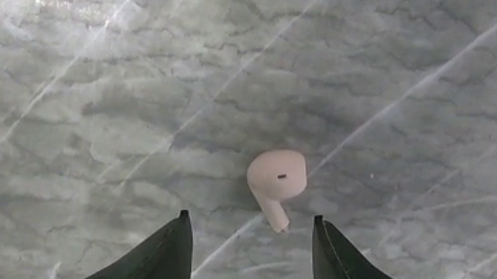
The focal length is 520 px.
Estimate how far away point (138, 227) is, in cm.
17.6
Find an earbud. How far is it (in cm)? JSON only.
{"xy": [277, 176], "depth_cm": 15.7}
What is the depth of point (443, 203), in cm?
17.6
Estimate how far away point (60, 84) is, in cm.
14.9
